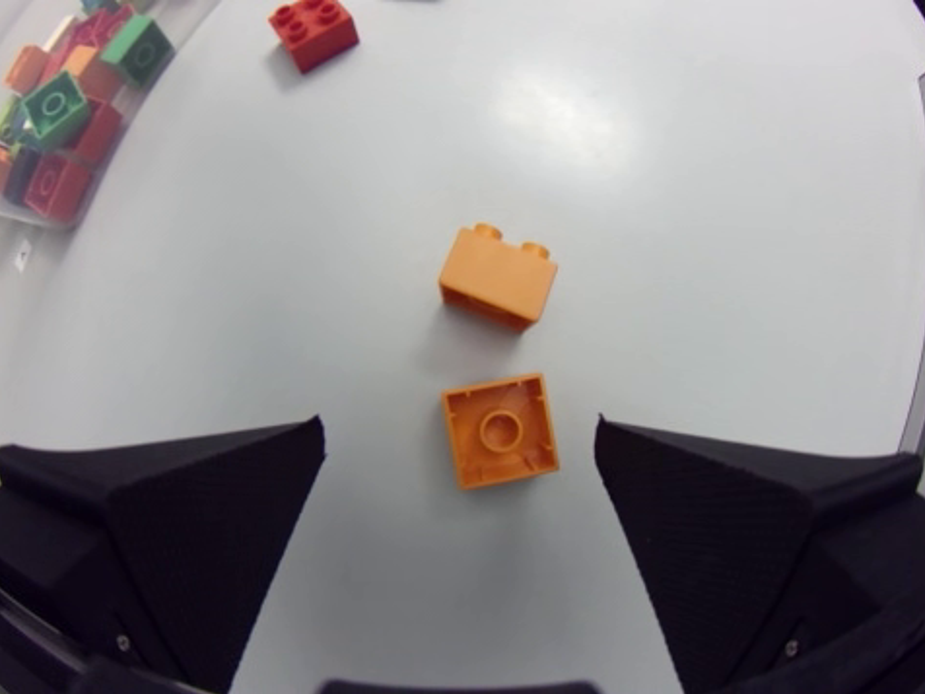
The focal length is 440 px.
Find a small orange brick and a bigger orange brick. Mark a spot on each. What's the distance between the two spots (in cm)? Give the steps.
Small orange brick: pixel (500, 430), depth ≈ 13.7 cm
Bigger orange brick: pixel (498, 275), depth ≈ 12.8 cm
Gap across the image ≈ 4.9 cm
Depth gap = 13.7 - 12.8 = 0.9 cm
Total distance = √(gap across the image² + depth gap²) = √(4.9² + 0.9²) = 5.0 cm
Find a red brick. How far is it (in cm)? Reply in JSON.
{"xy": [313, 30], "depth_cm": 15.5}
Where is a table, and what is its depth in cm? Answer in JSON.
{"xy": [729, 195], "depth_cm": 16.3}
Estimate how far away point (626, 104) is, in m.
0.169
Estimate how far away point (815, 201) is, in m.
0.162
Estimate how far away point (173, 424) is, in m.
0.154
